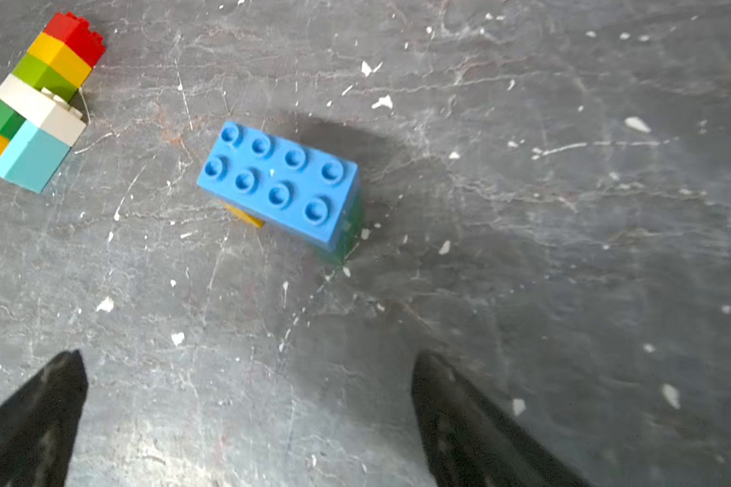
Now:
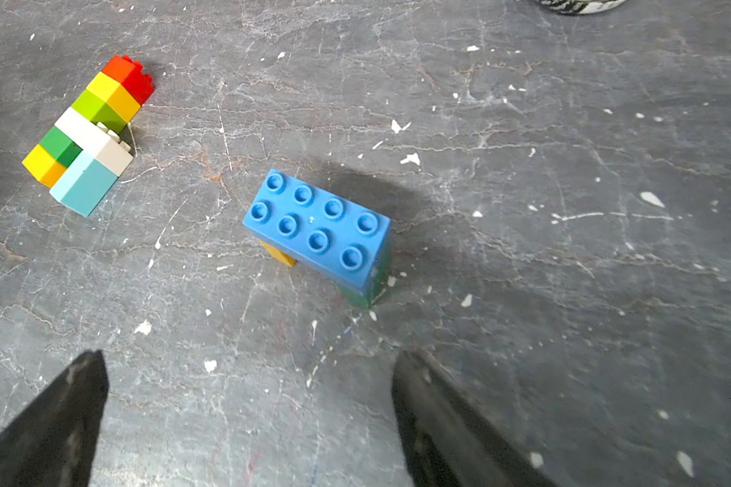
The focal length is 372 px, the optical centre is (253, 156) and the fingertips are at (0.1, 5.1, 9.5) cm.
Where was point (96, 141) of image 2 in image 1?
[40, 108]
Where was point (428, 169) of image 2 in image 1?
[401, 112]
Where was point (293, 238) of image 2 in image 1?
[252, 194]
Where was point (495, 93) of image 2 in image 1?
[472, 24]
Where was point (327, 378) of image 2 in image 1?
[301, 340]
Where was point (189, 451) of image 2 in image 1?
[159, 429]
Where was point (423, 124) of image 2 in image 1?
[395, 63]
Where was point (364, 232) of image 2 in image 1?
[329, 181]
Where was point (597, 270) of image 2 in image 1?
[581, 204]
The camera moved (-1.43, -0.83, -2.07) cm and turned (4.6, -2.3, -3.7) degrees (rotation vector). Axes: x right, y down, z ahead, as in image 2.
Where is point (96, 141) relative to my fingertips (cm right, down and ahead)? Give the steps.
Same point in image 1: (40, 108)
Lens distortion: small
With the camera's turn undone = (40, 108) rotated by (-4.6, 2.3, 3.7) degrees = (64, 126)
Parallax in x = 64 - 96 = -32 px
Pixels from centre = 64 - 253 = -189 px
Depth = (focal length × move right - pixels from centre × move ahead) / parallax = (372 × (-1.43) - (-189) × (-2.07)) / (-32) = (-531.96 - 391.23) / (-32) = -923.19 / (-32) = 28.8 cm
Right of the camera = (x - centre x) × depth / focal length = (96 - 253) × 28.8 / 372 = -12.2 cm
Down from the camera = (y - centre y) × depth / focal length = (141 - 156) × 28.8 / 372 = -1.2 cm
From the fingertips = (right, down, depth) - fingertips = (-12.2, -1.2, 28.8) - (0.1, 5.1, 9.5) = (-12.3, -6.3, 19.3) cm
Between the fingers? no
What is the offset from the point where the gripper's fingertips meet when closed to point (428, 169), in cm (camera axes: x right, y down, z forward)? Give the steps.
Same point in image 1: (401, 112)
Lens distortion: small, but non-square pixels can throw off triangulation
Depth by eye ≈ 22.7 cm
Right of the camera = (x - centre x) × depth / focal length = (428 - 253) × 22.7 / 372 = 10.7 cm
Down from the camera = (y - centre y) × depth / focal length = (169 - 156) × 22.7 / 372 = 0.8 cm
From the fingertips = (right, down, depth) - fingertips = (10.7, 0.8, 22.7) - (0.1, 5.1, 9.5) = (10.6, -4.3, 13.2) cm
Between the fingers? no
